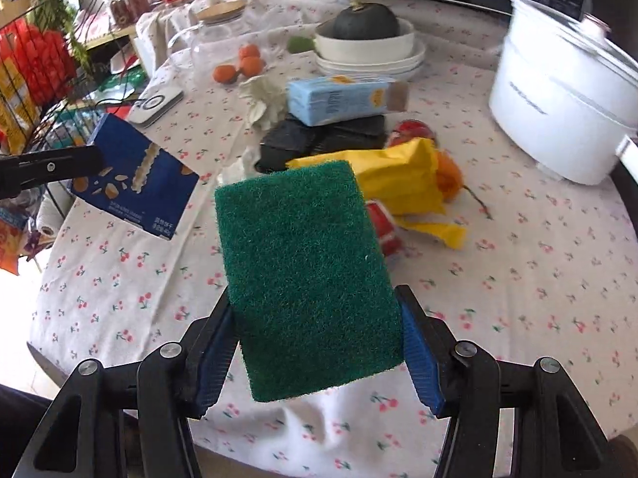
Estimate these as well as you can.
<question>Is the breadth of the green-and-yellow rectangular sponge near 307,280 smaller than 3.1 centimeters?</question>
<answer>No</answer>
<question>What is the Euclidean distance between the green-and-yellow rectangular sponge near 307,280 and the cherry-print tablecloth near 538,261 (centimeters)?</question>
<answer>24.6 centimeters</answer>
